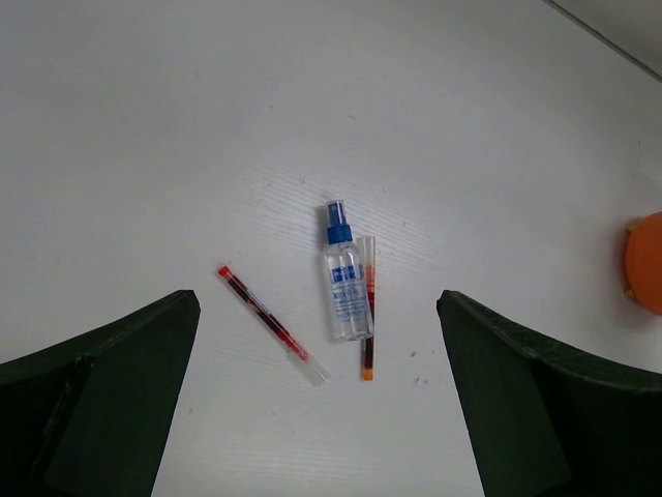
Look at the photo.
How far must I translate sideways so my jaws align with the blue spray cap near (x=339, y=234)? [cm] right: 1.2
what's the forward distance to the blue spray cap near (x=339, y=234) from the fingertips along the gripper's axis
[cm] 16.8
